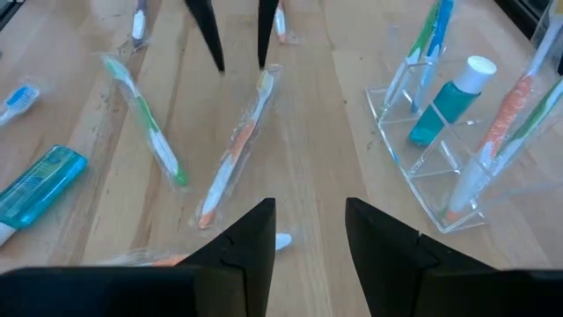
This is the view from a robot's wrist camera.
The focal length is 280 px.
Query: Poking the blue toothpaste tube at pixel 449,100 so it moves away from the image's vertical centre line: right or left side?
Result: Left.
Query: In the image, which direction should the blue toothpaste tube at pixel 449,100 be nudged to increase its distance from the orange-and-white wrapped toothbrush at pixel 234,151, left or right?
Result: Right.
